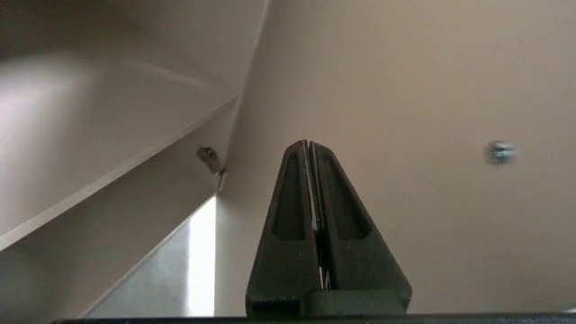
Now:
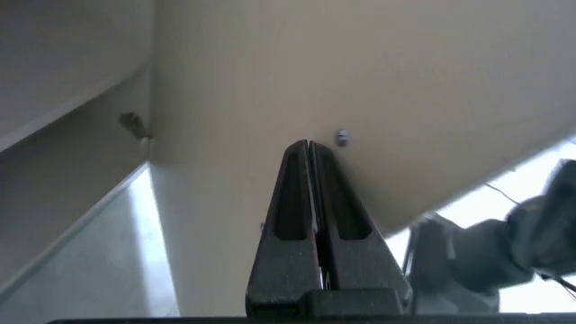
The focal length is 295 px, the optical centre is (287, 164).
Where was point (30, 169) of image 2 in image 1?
[115, 195]
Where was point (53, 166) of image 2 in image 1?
[134, 194]
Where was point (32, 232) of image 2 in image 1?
[112, 256]
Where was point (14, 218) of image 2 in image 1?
[99, 240]
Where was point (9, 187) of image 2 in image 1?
[97, 211]
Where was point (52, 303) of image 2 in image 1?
out of view
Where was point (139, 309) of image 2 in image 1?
out of view
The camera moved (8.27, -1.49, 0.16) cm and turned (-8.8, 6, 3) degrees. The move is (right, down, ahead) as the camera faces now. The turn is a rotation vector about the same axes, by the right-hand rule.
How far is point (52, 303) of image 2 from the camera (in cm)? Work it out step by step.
In image 1: out of view, so can't triangulate
Estimated depth: about 55.7 cm
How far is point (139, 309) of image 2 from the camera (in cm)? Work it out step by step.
In image 1: out of view, so can't triangulate
Estimated depth: about 61.9 cm
